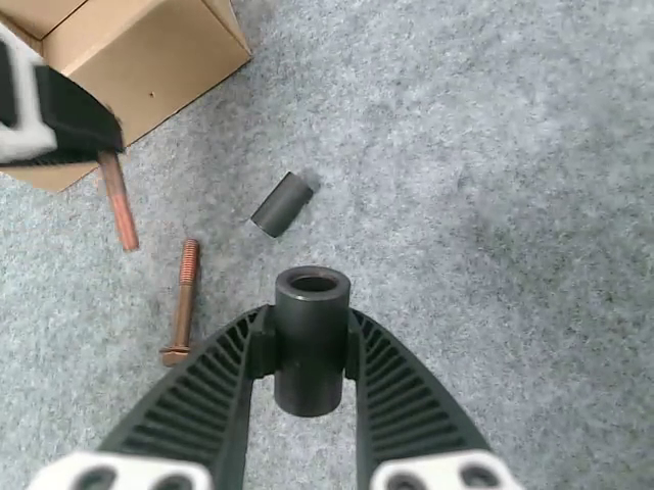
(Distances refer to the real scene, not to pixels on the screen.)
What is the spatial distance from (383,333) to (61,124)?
6.36 inches

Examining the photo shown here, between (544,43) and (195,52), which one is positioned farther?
(195,52)

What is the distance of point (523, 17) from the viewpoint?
240mm

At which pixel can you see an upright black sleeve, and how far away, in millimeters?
[310,307], 111 millimeters

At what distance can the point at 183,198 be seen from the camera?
11.68 inches

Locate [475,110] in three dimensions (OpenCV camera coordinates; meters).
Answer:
(0.071, -0.069, 0.235)

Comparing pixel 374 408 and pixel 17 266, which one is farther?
pixel 17 266

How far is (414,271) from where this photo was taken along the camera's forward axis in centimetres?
22.4

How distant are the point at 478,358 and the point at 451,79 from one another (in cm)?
14.5

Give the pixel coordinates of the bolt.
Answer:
(118, 209)

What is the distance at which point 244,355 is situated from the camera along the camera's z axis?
10.5 centimetres

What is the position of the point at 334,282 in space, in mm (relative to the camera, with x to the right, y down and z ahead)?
(-1, 10, 123)

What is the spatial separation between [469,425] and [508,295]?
0.424ft

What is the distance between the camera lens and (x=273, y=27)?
1.022ft

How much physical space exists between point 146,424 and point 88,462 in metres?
0.01

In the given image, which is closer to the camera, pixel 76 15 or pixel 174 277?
pixel 174 277

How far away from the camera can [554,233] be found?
0.670 feet

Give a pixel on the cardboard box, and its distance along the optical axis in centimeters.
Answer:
[133,61], 27.7 centimeters

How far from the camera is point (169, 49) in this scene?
27.9 centimetres

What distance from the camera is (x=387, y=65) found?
26.5 cm
